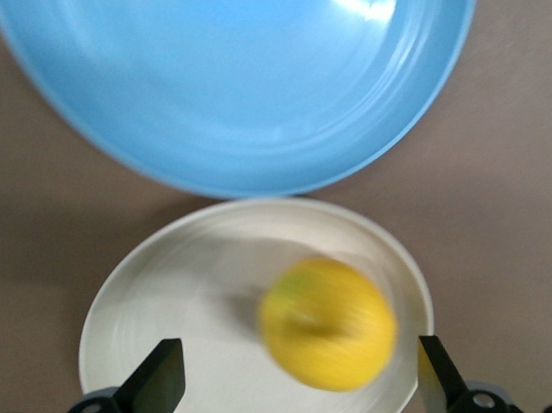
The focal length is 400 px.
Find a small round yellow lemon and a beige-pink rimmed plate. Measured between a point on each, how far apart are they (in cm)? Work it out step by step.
Small round yellow lemon: at (328, 325), depth ≈ 20.9 cm
Beige-pink rimmed plate: at (142, 300), depth ≈ 23.1 cm
Difference across the image ≈ 10.9 cm
Depth difference = 23.1 - 20.9 = 2.2 cm
Total distance = √(difference across the image² + depth difference²) = √(10.9² + 2.2²) = 11.1 cm
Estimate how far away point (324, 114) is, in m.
0.212
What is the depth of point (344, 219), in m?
0.231
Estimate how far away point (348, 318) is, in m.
0.212
